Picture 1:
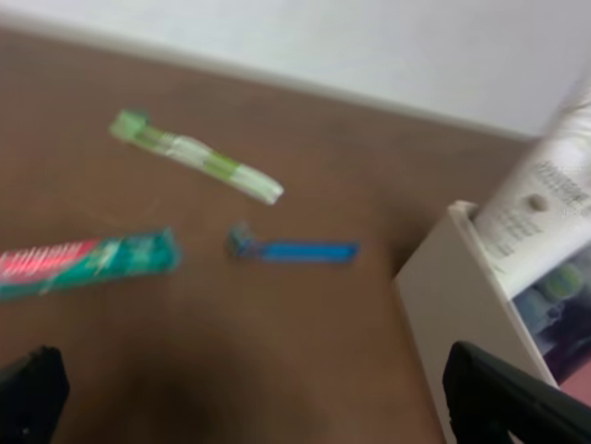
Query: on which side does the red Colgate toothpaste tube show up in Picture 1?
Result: left
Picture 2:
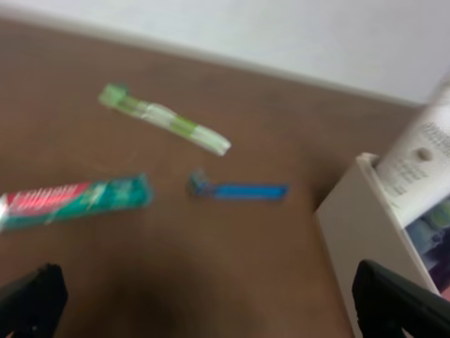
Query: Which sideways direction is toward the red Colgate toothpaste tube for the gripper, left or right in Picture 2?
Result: left
